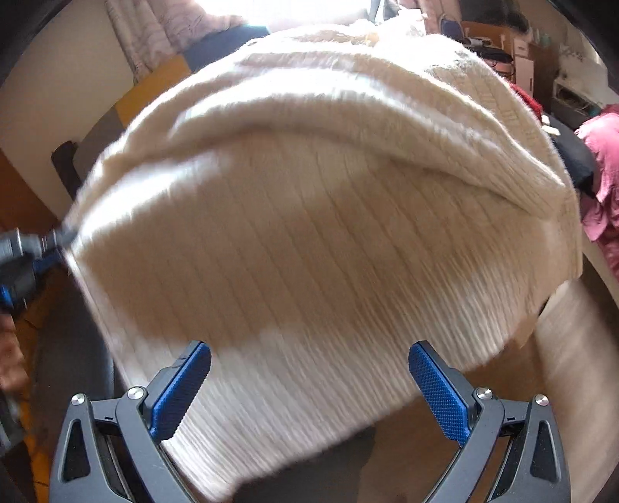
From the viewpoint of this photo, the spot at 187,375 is 3.2 in away.
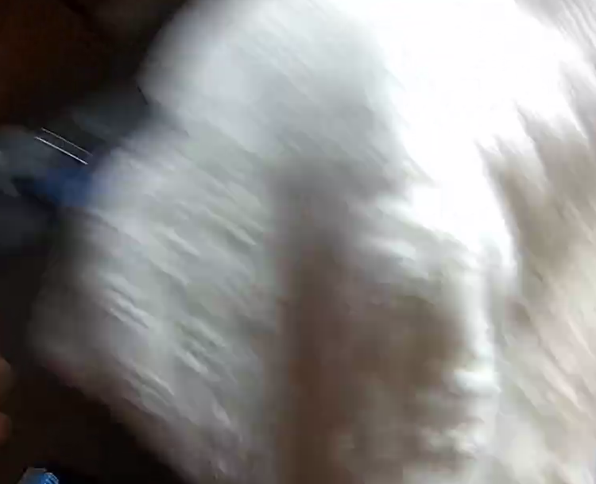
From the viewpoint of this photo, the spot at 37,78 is 45.9 in away.
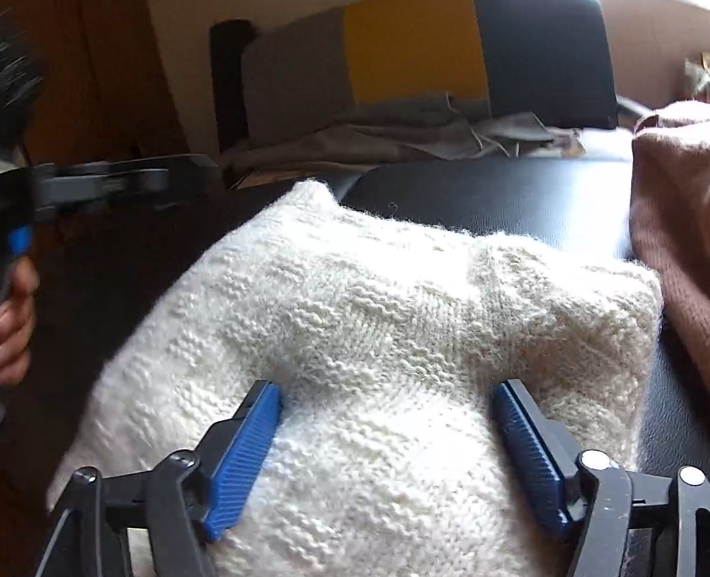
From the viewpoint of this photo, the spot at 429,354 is 4.6 in away.
